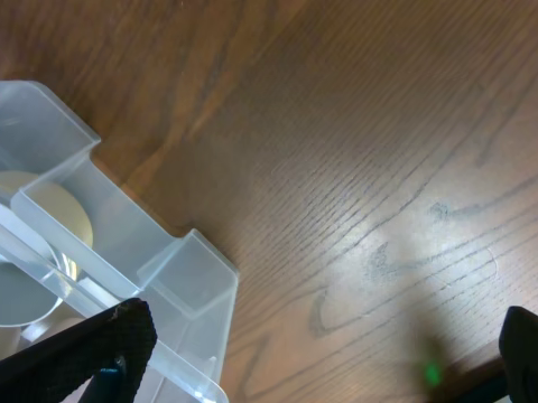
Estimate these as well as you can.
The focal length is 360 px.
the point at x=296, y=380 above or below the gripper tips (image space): Below.
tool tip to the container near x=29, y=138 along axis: 20.7 cm.
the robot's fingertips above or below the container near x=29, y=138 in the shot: Below.
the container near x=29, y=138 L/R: Left.
